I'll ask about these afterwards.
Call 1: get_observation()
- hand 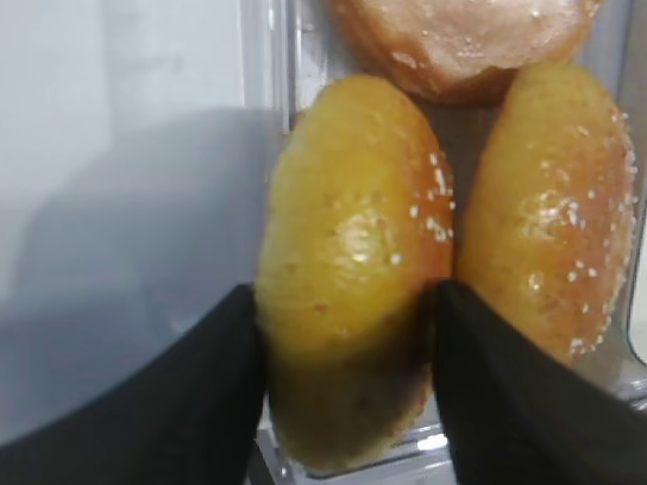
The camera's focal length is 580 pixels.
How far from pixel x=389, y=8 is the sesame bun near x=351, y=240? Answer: Approximately 8.3 cm
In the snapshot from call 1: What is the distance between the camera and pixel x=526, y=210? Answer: Approximately 13.2 cm
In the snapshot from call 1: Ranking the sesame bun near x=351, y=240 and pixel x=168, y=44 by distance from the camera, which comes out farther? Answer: Pixel x=168, y=44
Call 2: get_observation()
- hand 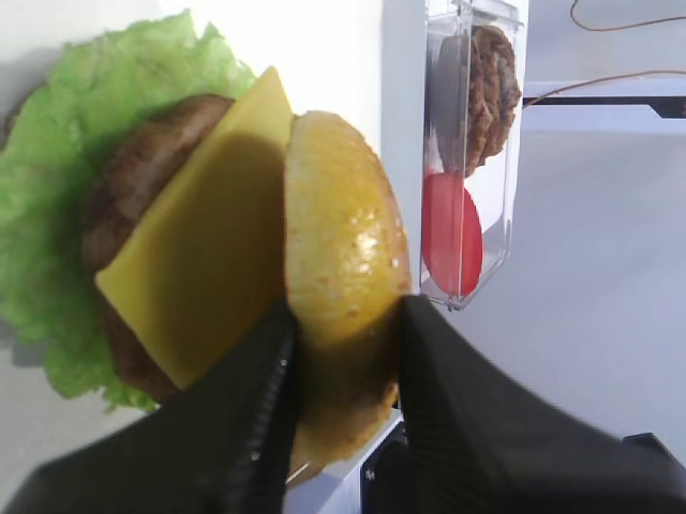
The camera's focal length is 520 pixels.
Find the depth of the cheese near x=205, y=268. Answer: Approximately 13.8 cm
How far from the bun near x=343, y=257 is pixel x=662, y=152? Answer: Approximately 157.7 cm
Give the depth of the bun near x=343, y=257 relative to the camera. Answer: Approximately 10.5 cm
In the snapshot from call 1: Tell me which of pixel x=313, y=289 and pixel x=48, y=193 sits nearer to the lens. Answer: Pixel x=313, y=289
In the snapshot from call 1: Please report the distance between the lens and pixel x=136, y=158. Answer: Approximately 16.6 cm
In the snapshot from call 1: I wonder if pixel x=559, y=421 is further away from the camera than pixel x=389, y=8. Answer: No
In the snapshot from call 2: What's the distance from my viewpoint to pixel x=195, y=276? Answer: Approximately 13.5 cm
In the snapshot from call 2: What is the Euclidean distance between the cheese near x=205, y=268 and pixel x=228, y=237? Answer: Approximately 1.2 cm
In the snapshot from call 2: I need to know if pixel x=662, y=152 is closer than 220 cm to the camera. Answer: Yes
